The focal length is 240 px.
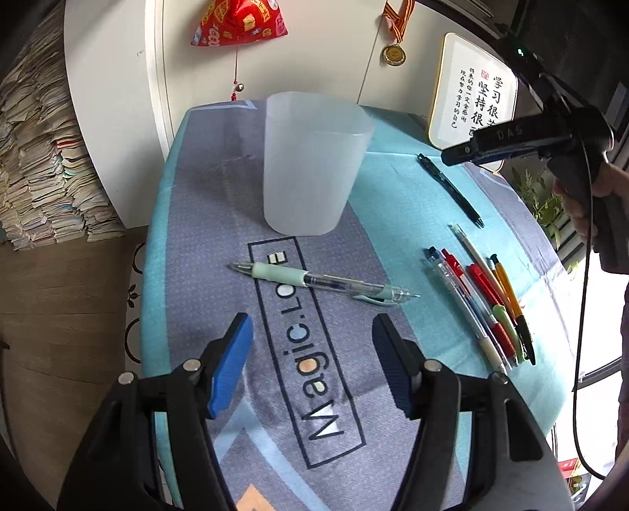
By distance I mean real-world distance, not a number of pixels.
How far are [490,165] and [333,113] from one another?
1.290 feet

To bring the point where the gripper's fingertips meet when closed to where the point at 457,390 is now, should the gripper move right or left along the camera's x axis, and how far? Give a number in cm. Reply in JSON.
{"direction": "right", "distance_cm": 4.5}

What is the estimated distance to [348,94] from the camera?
554 mm

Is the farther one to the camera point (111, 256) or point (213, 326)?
point (111, 256)

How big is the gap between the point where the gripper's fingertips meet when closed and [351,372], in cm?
4.5

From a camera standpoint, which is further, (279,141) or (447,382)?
(279,141)

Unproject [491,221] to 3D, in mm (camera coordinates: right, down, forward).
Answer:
(242, -49, 266)

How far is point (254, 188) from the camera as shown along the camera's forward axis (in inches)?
8.40

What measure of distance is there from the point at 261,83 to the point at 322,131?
527 millimetres

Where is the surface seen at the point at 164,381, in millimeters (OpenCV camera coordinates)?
(-55, 46, 66)

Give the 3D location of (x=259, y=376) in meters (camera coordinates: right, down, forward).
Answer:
(-0.033, 0.071, 0.128)

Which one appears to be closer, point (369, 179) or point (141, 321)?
point (141, 321)

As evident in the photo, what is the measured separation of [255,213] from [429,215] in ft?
0.593

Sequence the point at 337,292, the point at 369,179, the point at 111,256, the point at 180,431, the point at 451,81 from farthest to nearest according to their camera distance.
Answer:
the point at 111,256
the point at 451,81
the point at 369,179
the point at 337,292
the point at 180,431

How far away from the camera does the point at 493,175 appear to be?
1.181ft

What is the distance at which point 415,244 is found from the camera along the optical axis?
0.212m

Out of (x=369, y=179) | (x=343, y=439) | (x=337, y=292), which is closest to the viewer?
(x=343, y=439)

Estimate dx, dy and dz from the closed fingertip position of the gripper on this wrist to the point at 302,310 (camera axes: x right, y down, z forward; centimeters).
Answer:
(-0.9, 0.1, 2.8)

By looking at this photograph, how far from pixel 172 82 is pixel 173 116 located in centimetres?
10.0

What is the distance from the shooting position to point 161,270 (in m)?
0.152

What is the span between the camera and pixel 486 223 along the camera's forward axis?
0.262 meters

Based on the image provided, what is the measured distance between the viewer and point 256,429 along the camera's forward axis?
0.356 feet

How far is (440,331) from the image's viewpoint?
0.540ft

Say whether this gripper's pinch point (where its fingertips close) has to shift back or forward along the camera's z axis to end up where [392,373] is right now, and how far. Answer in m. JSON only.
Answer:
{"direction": "back", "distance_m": 0.045}

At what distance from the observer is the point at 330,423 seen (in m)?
0.118

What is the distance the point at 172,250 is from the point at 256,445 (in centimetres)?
14.8

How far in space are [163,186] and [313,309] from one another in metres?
0.186
